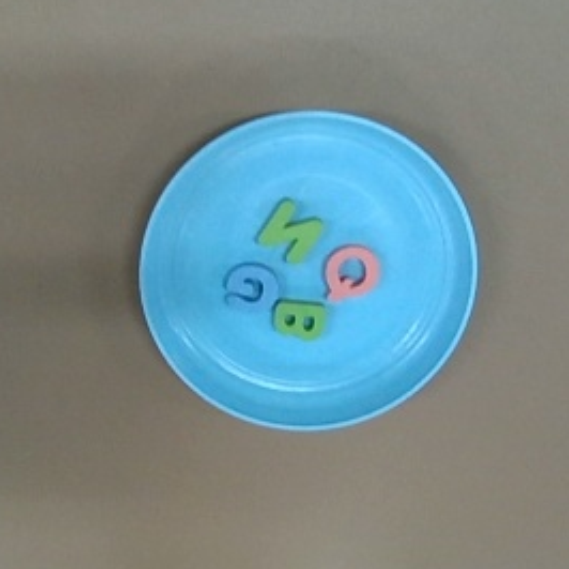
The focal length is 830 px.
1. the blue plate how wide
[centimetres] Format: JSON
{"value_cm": 20}
